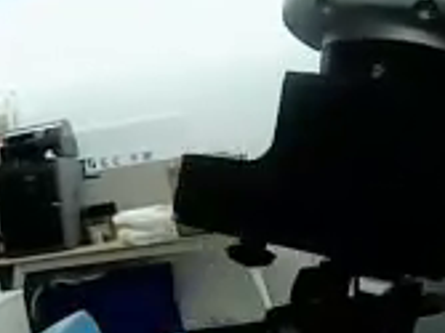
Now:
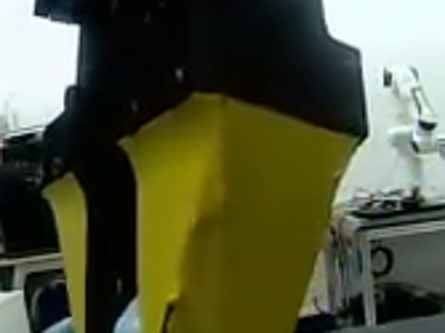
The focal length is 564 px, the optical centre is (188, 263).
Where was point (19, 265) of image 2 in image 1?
[19, 264]
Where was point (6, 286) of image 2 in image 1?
[6, 285]
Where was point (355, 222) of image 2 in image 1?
hidden
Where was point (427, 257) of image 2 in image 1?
hidden
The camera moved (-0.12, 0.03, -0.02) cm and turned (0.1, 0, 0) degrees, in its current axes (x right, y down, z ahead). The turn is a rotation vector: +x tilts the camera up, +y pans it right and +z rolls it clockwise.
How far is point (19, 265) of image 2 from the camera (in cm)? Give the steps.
In image 1: (19, 264)
Lens distortion: too large to triangulate
Depth ~ 273.3 cm
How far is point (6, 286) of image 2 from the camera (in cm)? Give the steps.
In image 1: (6, 285)
Lens distortion: too large to triangulate
Depth ~ 283.6 cm
